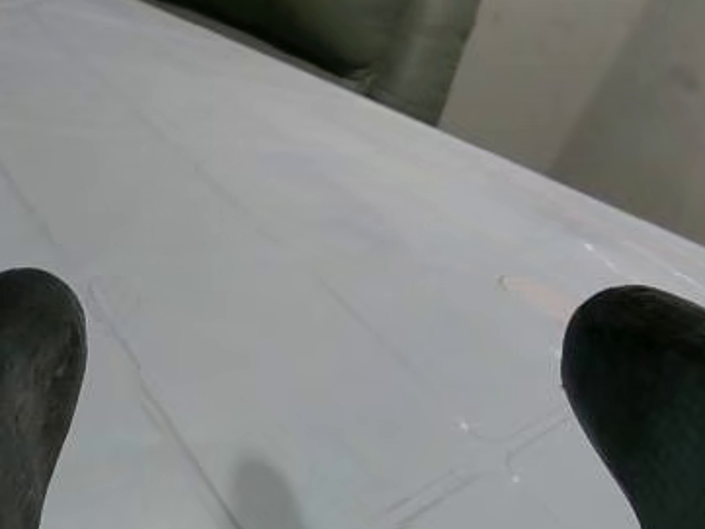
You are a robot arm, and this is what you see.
Comparing the point at (84,235) with the point at (528,332), the nearer to the camera is the point at (84,235).
The distance from the point at (528,332) to the point at (73,112) is 25 centimeters.
When the point at (215,401) and the point at (362,129) are compared by camera distance, the farther is the point at (362,129).
Looking through the camera, the point at (73,112) is about 38 centimeters away.
From where the picture was taken, the point at (647,412) is about 9 centimeters away.
The distance between the camera and the point at (112,479) comes out to 18 centimeters.
